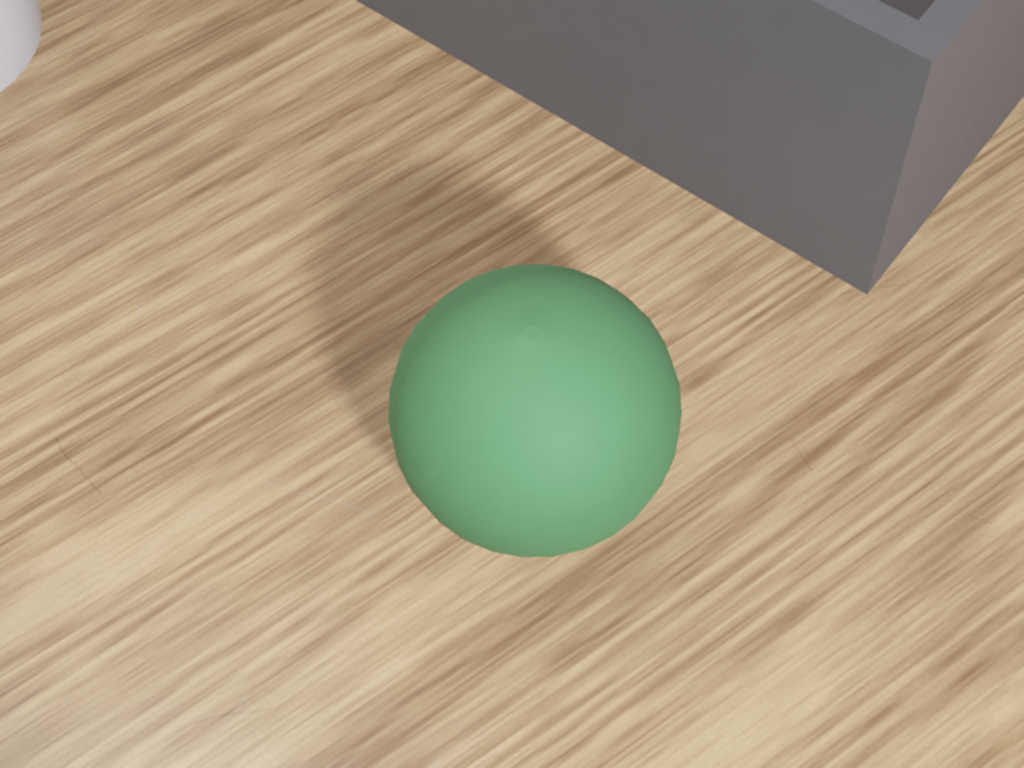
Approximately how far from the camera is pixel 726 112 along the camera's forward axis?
1.130 ft

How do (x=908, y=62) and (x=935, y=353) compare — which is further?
(x=935, y=353)

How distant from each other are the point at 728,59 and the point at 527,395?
0.300 ft

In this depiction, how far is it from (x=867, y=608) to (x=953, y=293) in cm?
7.9

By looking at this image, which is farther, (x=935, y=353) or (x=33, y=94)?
(x=33, y=94)

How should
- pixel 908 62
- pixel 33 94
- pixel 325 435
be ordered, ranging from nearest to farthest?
pixel 908 62
pixel 325 435
pixel 33 94

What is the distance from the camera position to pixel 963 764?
0.305 meters

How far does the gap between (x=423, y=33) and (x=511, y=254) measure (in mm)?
69

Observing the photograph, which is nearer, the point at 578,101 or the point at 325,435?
the point at 325,435

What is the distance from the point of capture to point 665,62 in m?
0.345

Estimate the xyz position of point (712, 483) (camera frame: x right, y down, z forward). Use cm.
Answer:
(4.2, 2.1, 33.7)

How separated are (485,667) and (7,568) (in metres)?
0.101

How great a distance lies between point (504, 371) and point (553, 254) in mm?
85

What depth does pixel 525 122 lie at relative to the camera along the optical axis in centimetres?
38.8

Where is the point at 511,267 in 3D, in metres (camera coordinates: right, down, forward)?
(0.000, -0.022, 0.310)

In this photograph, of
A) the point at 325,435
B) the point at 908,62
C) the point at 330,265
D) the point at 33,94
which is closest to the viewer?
the point at 908,62

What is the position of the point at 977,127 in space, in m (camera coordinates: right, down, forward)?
(0.104, -0.057, 0.361)

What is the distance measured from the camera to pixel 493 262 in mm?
367

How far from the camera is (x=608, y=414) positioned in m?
0.289

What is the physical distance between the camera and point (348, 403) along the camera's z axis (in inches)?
13.77

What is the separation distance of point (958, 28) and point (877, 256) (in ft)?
0.204

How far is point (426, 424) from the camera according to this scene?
294mm

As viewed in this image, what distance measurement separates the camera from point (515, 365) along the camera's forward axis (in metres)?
0.288
